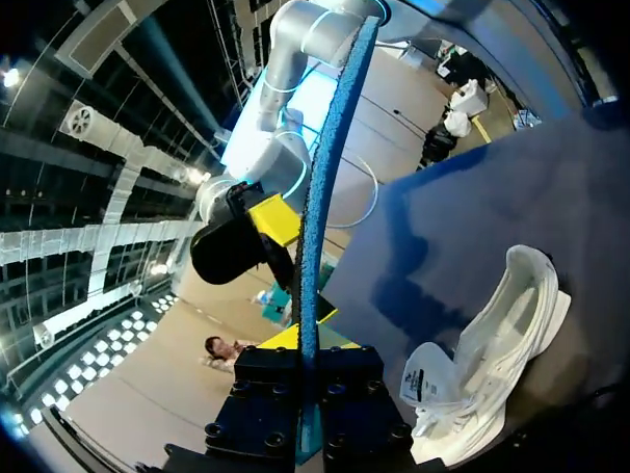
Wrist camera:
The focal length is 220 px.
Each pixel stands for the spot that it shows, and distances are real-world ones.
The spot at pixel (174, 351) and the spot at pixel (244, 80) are 6.4 m apart.
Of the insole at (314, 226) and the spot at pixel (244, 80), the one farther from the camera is the spot at pixel (244, 80).
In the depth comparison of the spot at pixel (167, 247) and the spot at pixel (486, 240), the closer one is the spot at pixel (486, 240).
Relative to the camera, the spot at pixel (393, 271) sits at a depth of 0.6 m.
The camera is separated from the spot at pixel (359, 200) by 2.2 m.
